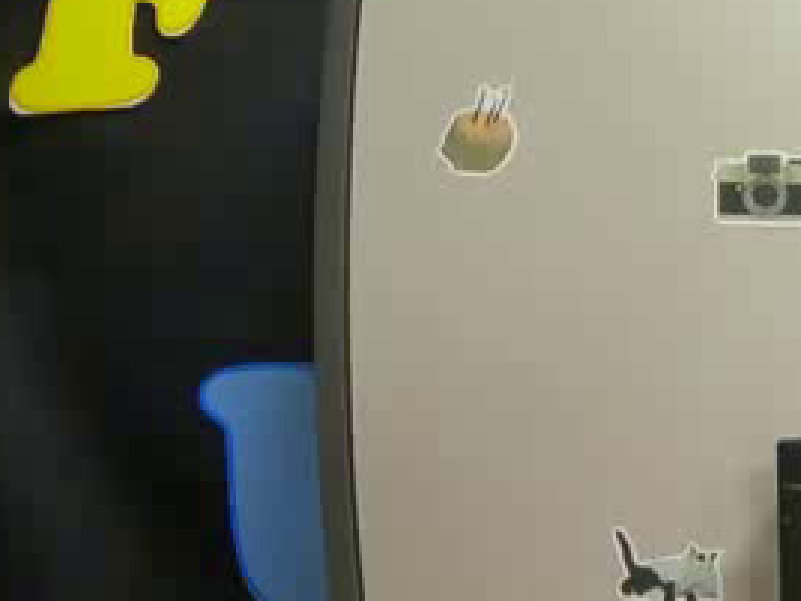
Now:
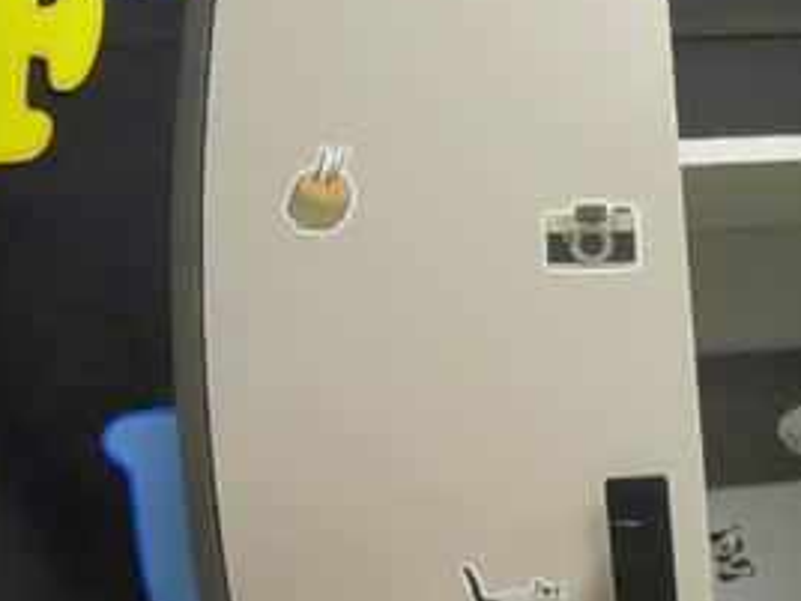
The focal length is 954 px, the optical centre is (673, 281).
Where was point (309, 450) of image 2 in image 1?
[456, 403]
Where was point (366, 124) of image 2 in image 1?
[526, 66]
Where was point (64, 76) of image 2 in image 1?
[173, 22]
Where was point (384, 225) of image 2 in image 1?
[543, 171]
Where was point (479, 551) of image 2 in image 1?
[633, 514]
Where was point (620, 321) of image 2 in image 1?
[792, 276]
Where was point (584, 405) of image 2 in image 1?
[752, 362]
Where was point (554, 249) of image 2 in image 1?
[726, 200]
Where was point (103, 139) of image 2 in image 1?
[206, 89]
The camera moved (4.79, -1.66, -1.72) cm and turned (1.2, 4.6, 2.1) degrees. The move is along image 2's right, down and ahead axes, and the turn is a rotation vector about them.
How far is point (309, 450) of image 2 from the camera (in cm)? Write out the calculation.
Match in image 1: (456, 403)
Lens distortion: too large to triangulate
Depth: about 45.7 cm
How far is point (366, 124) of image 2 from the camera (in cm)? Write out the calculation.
Match in image 1: (526, 66)
Lens distortion: too large to triangulate
Depth: about 48.3 cm
